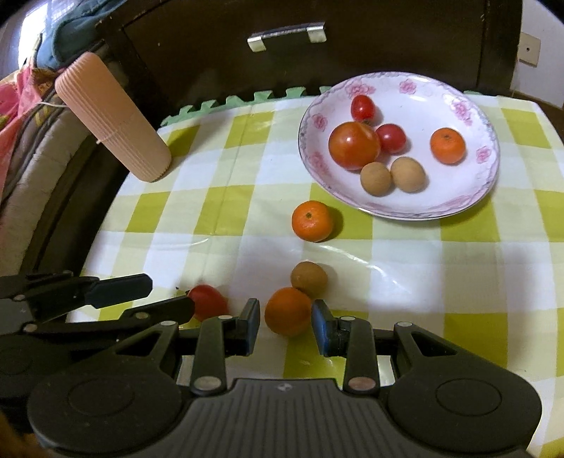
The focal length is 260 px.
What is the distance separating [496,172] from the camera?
0.488 feet

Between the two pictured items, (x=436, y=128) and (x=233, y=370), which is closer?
(x=233, y=370)

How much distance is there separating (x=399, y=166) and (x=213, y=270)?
0.594ft

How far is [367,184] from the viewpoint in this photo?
0.643ft

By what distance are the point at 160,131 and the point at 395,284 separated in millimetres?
397

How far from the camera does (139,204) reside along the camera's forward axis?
0.303 metres

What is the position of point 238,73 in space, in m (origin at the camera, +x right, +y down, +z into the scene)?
(-0.062, -0.236, 0.303)

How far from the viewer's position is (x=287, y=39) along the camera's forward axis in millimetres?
229

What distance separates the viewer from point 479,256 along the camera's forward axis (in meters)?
0.165

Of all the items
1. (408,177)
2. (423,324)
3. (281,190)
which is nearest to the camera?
(423,324)

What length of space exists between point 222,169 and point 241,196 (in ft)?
0.163

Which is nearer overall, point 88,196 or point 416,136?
point 416,136

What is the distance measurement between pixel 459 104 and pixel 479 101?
2.58 inches

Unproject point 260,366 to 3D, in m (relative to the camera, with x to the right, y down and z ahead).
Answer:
(-0.017, 0.093, 0.185)

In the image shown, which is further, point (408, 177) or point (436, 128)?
point (436, 128)

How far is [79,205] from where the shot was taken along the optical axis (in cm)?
29.8

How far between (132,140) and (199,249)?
0.507ft

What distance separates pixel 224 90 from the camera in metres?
0.335

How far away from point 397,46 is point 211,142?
258 millimetres

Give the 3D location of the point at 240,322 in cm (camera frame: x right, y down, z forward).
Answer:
(-1.8, 3.2, 10.5)

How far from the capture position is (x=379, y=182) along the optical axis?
0.191 meters

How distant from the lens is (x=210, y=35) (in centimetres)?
24.8

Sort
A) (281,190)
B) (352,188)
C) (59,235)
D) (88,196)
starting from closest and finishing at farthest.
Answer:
(352,188) → (281,190) → (59,235) → (88,196)
